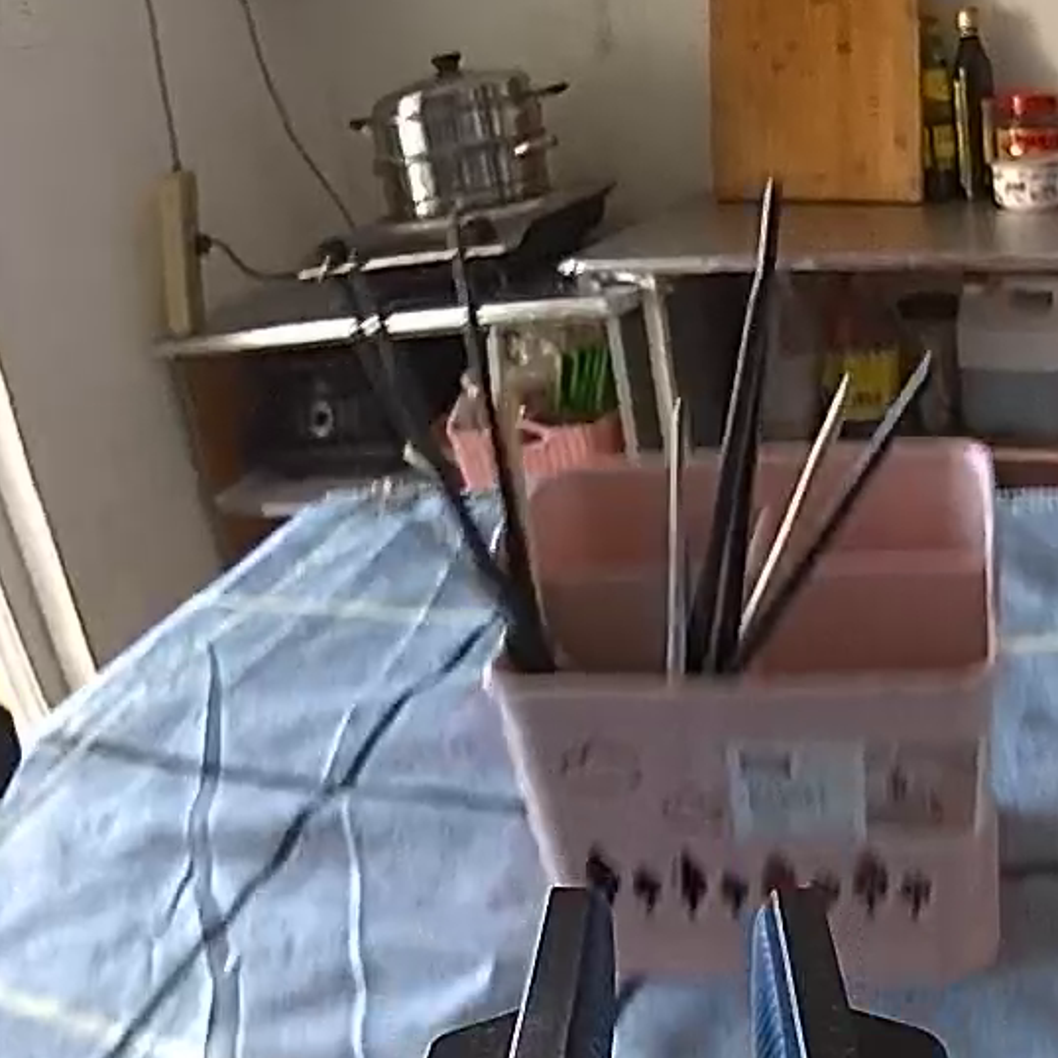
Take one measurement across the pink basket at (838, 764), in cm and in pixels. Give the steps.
Real span ≈ 13.8 cm
Edge pixels: (502, 714), (990, 710)
Span in the image = sqrt((990 - 502)^2 + (714 - 710)^2) = 488 px
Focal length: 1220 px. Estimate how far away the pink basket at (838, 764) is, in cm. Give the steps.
Depth = focal length * real span / span in the image = 1220 * 13.8 / 488 = 34.5 cm
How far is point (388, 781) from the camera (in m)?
0.498
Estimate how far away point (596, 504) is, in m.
0.406
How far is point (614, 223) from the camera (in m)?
1.779
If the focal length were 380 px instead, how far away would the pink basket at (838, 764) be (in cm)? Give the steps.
Depth = focal length * real span / span in the image = 380 * 13.8 / 488 = 10.7 cm
